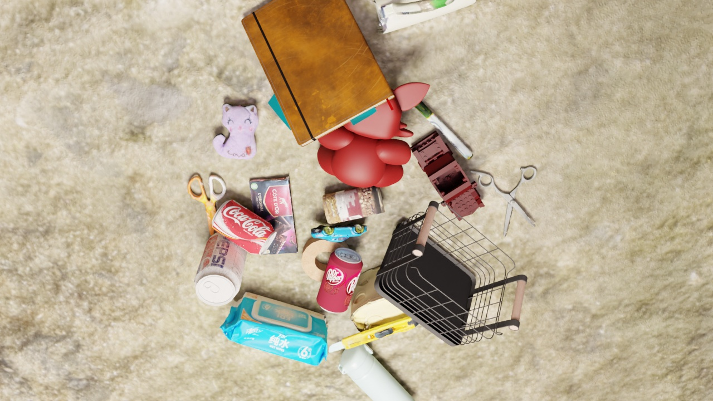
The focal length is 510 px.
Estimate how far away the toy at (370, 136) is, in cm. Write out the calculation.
Edges: (318, 161), (429, 88)
Real span across the line of sight ~ 21.9 cm
Apparent span = sqrt((429 - 318)**2 + (161 - 88)**2) = 133 px
Depth = focal length * real span / apparent span = 510 * 21.9 / 133 = 84.0 cm
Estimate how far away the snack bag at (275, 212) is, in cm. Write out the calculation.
Edges: (268, 177), (278, 253)
Real span across the line of sight ~ 14.4 cm
Apparent span = sqrt((278 - 268)**2 + (253 - 177)**2) = 77 px
Depth = focal length * real span / apparent span = 510 * 14.4 / 77 = 95.4 cm
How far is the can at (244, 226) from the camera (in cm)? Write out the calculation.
Edges: (216, 210), (270, 245)
Real span across the line of sight ~ 11.5 cm
Apparent span = sqrt((270 - 216)**2 + (245 - 210)**2) = 64 px
Depth = focal length * real span / apparent span = 510 * 11.5 / 64 = 91.6 cm
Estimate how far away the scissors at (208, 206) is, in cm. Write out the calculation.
Edges: (224, 180), (210, 234)
Real span across the line of sight ~ 10.3 cm
Apparent span = sqrt((224 - 210)**2 + (234 - 180)**2) = 56 px
Depth = focal length * real span / apparent span = 510 * 10.3 / 56 = 93.8 cm
